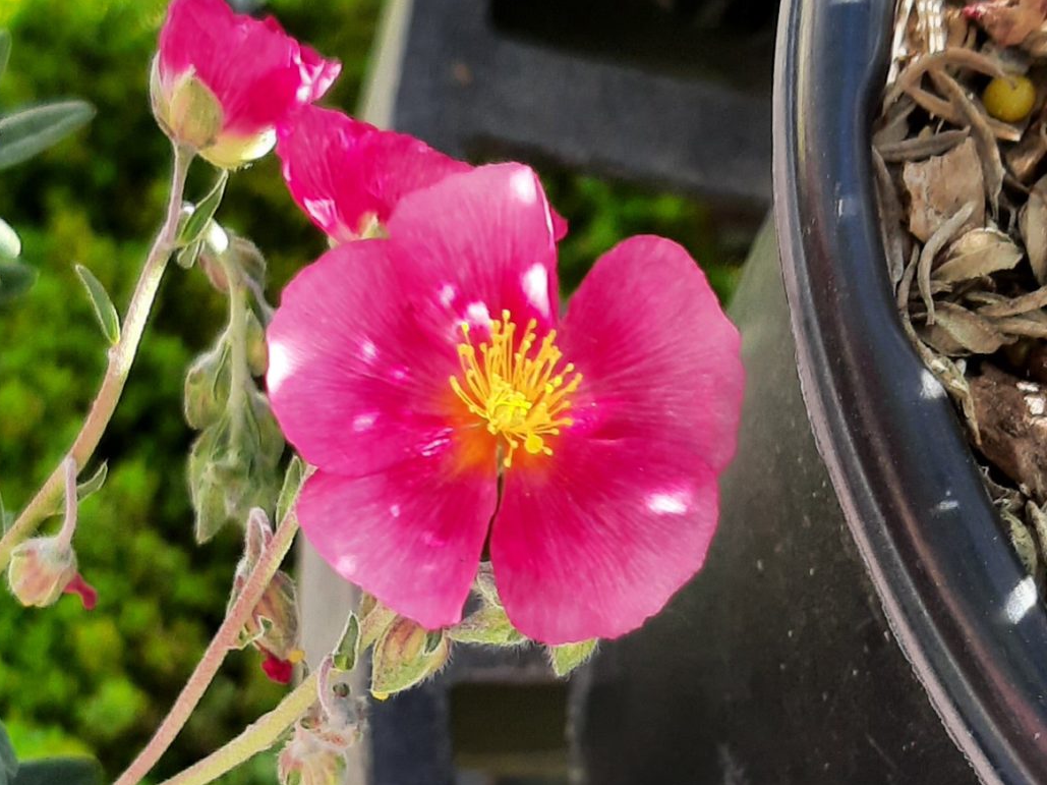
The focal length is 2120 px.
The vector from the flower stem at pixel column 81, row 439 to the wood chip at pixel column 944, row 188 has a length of six centimetres.
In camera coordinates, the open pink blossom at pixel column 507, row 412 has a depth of fourteen centimetres.
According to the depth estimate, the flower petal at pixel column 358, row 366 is fourteen centimetres from the camera.
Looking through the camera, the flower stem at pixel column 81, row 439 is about fifteen centimetres away.
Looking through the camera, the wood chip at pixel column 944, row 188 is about fourteen centimetres away.
